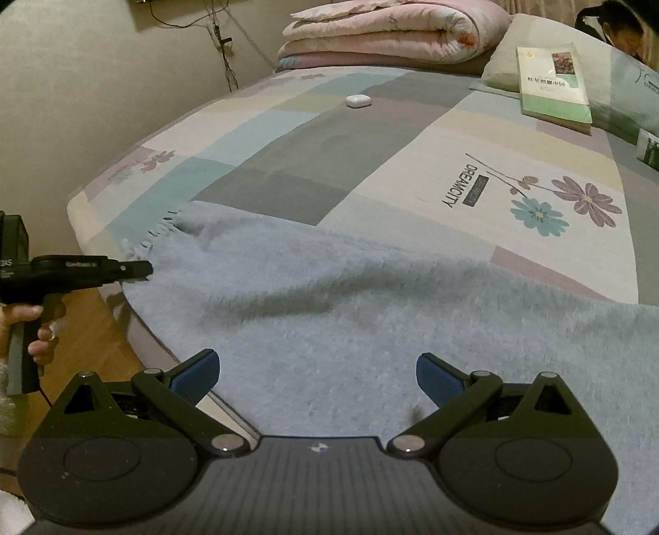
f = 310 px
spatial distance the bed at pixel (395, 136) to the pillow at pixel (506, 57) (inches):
19.6
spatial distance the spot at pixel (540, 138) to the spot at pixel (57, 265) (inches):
27.0
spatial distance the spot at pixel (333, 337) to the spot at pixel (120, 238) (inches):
16.0
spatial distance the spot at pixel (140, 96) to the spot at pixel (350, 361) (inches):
64.3
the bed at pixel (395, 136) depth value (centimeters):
43.3
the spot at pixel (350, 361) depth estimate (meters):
0.210
